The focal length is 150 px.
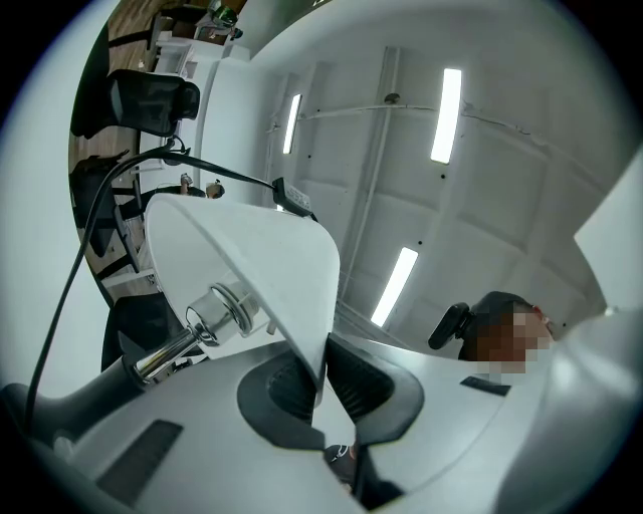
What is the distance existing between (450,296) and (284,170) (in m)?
4.226

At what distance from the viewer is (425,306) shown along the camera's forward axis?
225.4cm

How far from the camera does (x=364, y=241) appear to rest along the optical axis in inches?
108.27

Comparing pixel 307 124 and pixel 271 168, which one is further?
pixel 271 168

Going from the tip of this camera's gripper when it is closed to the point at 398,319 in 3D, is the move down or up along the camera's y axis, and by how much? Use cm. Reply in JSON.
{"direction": "down", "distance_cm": 113.2}

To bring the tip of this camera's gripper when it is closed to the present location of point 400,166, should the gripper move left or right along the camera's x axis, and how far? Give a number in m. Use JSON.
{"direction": "right", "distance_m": 1.210}

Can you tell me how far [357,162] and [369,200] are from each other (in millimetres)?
752

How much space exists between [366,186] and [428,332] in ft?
9.432

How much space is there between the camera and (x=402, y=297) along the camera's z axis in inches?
97.77

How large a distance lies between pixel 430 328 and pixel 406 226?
74.40 inches

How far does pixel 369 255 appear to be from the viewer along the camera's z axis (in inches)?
108.06

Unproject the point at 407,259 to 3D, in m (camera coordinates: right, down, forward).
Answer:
(0.952, 0.021, 1.588)

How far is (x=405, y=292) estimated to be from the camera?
2.435 m

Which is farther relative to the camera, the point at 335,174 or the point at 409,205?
the point at 335,174

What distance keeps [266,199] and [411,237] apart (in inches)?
141.82

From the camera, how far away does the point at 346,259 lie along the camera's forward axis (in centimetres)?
301.4

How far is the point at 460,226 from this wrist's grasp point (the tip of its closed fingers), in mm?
2592

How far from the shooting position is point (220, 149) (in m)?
2.579

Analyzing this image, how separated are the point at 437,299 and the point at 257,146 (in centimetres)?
510.4

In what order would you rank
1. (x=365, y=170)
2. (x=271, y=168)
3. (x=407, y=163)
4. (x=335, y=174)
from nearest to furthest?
(x=407, y=163), (x=365, y=170), (x=335, y=174), (x=271, y=168)

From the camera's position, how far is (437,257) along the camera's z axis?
6.611 feet

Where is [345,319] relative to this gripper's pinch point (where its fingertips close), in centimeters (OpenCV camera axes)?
(42.8, 119.8, 278.9)

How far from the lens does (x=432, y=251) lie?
2048 mm

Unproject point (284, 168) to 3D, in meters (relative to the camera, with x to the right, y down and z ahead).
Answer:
(-0.916, -2.134, 3.234)

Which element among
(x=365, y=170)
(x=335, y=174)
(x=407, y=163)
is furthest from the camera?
(x=335, y=174)

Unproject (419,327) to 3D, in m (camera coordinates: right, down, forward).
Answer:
(1.767, 1.294, 2.370)

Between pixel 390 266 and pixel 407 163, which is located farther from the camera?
pixel 390 266
